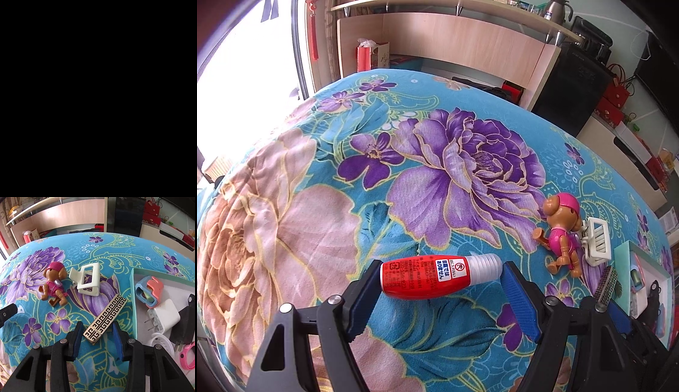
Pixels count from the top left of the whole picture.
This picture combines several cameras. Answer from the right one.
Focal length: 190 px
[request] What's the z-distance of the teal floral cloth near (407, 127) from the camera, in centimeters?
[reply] 20.5 cm
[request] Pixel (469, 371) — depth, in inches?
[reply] 3.8 in
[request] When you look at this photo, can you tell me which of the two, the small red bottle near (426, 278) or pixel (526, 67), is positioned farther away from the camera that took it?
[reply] pixel (526, 67)
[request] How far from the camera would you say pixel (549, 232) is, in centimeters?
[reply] 16.8 cm
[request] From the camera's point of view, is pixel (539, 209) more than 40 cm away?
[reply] no
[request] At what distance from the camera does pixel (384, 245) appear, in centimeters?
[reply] 13.5 cm
